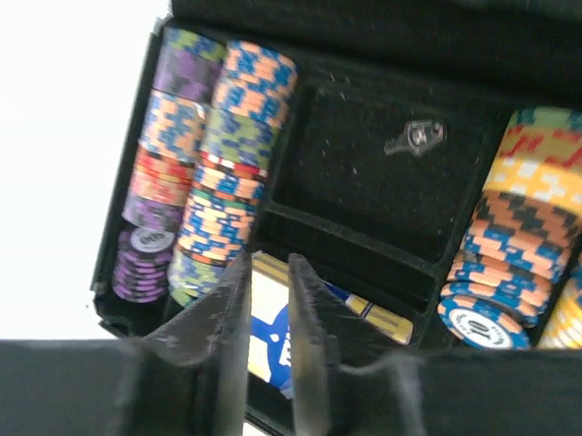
**Any idea how far pixel x=440, y=425 is from pixel x=384, y=281, in inches?**
Roughly 7.8 inches

**Measure the straight-line distance from pixel x=465, y=330 to pixel x=357, y=86. Give it in inches.**
Roughly 5.1 inches

**What is the Euclidean distance between pixel x=252, y=156 and pixel x=462, y=247, in inches?**
Roughly 4.3 inches

**Is pixel x=440, y=425 or pixel x=465, y=330 the nearer one?**
Pixel x=440, y=425

**Depth comparison between pixel x=462, y=247 and pixel x=293, y=428: which is farther?**
Pixel x=293, y=428

**Estimate depth: pixel x=252, y=156. Give it in inches.**
Roughly 8.7 inches

